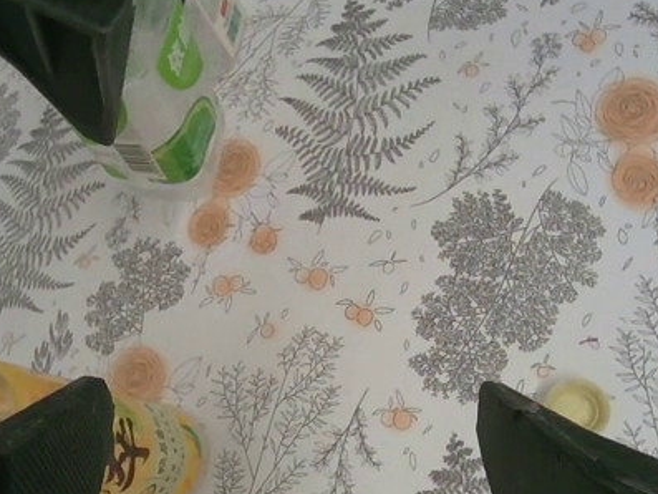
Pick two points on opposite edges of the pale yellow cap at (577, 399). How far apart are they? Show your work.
Actual span: about 3.4 cm
Endpoints: (546, 382), (609, 417)
Apparent span = sqrt((609 - 546)^2 + (417 - 382)^2) = 72 px
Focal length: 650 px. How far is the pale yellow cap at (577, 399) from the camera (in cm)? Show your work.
Distance from the camera = focal length * actual span / apparent span = 650 * 3.4 / 72 = 30.7 cm
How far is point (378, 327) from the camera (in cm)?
36.8
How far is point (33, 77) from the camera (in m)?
0.229
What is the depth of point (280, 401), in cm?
37.4
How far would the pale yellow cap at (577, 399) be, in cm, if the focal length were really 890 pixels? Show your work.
Distance from the camera = focal length * actual span / apparent span = 890 * 3.4 / 72 = 42.0 cm
